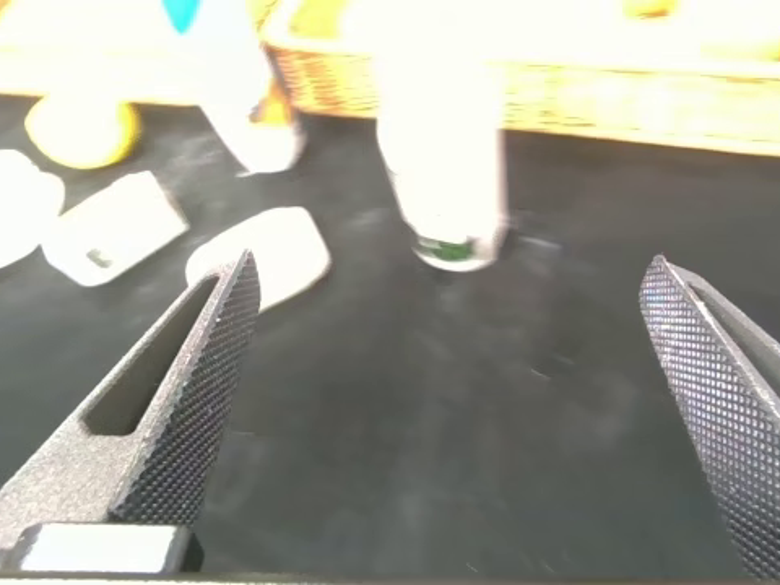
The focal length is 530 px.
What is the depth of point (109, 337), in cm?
38.2
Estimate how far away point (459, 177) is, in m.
0.271
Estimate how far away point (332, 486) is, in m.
0.297
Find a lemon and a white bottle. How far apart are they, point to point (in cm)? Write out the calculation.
Lemon: at (80, 127), depth ≈ 43.5 cm
White bottle: at (441, 91), depth ≈ 24.0 cm
Gap in the image plane ≈ 29.3 cm
Depth gap = 43.5 − 24.0 = 19.5 cm
Total distance = √(gap in the image plane² + depth gap²) = √(29.3² + 19.5²) = 35.2 cm
